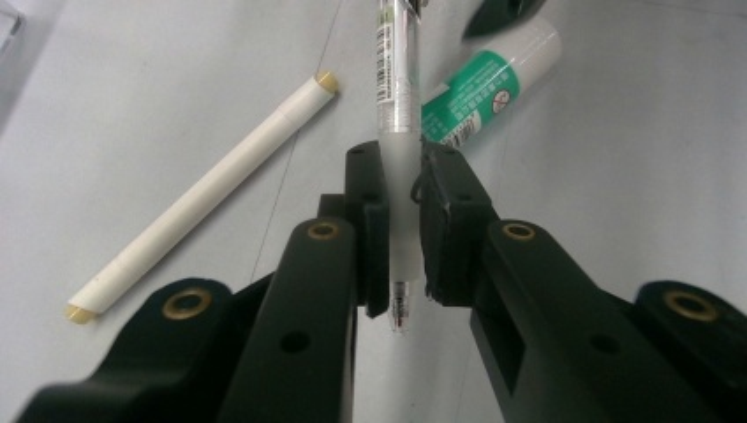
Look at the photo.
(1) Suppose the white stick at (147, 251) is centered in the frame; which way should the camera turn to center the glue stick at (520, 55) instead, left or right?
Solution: right
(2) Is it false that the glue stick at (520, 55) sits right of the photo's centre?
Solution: no
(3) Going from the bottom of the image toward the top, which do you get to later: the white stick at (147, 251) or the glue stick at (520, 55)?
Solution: the glue stick
